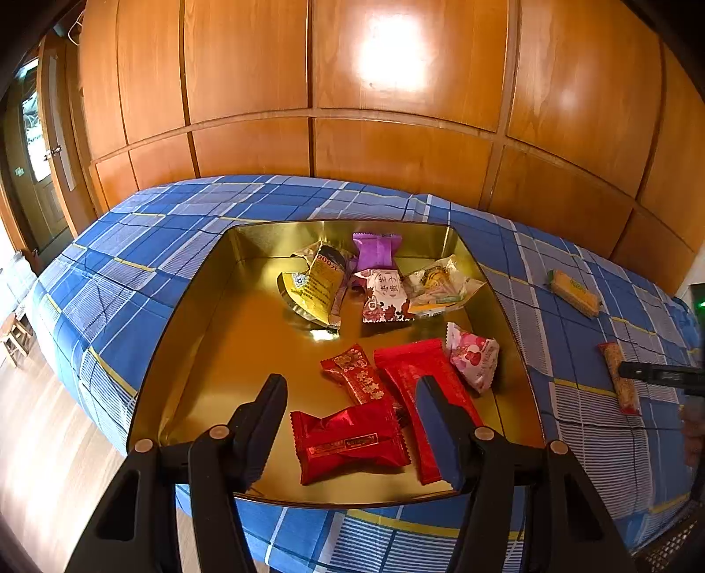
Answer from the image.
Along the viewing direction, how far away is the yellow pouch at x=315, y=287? 24.1 centimetres
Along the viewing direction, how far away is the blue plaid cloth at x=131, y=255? 35.6 centimetres
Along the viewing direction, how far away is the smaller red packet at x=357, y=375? 20.0 centimetres
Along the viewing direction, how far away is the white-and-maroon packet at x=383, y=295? 24.8 centimetres
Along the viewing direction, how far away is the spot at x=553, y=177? 38.7 centimetres
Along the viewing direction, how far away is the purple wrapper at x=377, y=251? 28.7 centimetres
